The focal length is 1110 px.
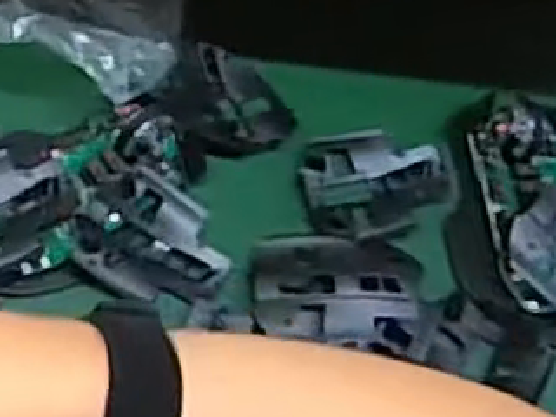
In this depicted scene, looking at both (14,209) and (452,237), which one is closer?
(14,209)

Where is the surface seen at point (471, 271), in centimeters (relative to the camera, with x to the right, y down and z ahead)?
(8.3, 2.7, 50.2)

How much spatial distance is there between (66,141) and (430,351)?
0.578ft

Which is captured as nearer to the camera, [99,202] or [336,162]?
[99,202]

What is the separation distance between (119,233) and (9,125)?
0.076m

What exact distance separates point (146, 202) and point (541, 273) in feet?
0.554

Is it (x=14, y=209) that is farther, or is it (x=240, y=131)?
(x=240, y=131)

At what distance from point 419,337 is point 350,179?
3.20 inches

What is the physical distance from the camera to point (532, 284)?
1.595 ft

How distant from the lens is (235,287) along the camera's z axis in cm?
47.2

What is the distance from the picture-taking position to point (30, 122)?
1.622ft

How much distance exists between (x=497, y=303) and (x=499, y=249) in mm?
24

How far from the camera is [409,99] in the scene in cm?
54.4

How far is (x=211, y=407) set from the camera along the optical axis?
28.6cm

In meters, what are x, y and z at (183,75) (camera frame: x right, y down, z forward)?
(-0.043, -0.061, 0.501)

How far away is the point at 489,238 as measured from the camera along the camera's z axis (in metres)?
0.506

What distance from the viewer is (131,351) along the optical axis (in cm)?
29.2

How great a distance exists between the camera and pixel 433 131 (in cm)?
54.0

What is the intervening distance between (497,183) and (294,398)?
0.247 m

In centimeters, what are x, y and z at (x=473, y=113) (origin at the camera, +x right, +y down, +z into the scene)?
(9.0, -4.5, 53.6)

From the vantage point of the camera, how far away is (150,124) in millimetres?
472
